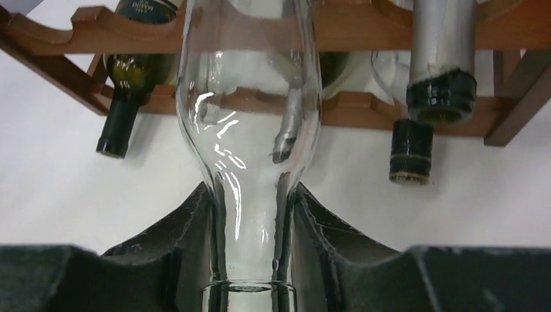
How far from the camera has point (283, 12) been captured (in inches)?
5.02

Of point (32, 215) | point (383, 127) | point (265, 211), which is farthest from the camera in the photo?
point (32, 215)

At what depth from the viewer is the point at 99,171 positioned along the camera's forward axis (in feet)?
1.220

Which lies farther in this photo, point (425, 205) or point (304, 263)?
point (425, 205)

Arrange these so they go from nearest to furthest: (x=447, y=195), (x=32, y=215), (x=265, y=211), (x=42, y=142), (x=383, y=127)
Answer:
(x=265, y=211) < (x=447, y=195) < (x=383, y=127) < (x=32, y=215) < (x=42, y=142)

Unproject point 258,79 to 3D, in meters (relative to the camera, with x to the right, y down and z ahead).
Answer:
(-0.006, -0.027, 0.118)

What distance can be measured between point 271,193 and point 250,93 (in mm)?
36

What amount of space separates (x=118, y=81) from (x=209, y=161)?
0.937ft

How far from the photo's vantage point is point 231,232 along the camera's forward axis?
4.56 inches

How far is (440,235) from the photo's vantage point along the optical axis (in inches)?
10.50

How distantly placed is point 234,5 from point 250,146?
0.178ft

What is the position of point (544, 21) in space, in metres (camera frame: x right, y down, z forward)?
(0.131, -0.066, 0.168)

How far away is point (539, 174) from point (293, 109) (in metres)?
0.247

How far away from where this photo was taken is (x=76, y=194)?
368mm

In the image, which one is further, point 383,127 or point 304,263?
point 383,127

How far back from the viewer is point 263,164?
0.386 feet

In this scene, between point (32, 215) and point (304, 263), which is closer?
point (304, 263)

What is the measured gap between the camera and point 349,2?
0.181 metres

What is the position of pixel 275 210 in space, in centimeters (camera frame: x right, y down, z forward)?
(0.0, 1.9, 11.9)

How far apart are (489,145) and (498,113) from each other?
0.038m

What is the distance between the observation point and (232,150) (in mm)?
116

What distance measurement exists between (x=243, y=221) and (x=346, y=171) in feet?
0.659

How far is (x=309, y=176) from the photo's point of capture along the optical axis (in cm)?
31.0
